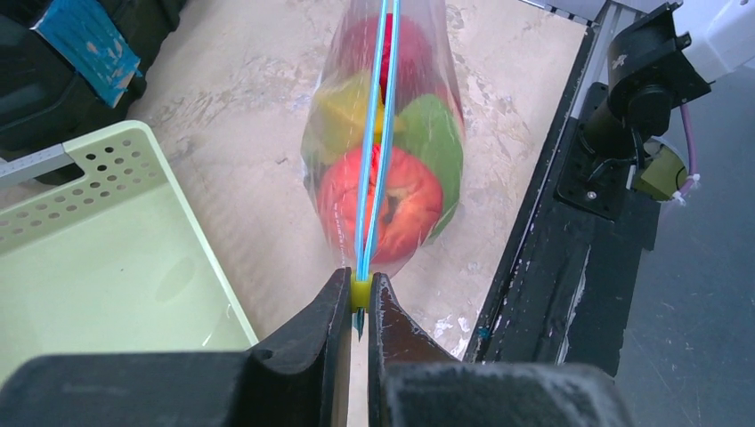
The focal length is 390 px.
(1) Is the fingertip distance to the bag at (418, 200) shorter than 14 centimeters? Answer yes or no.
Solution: Yes.
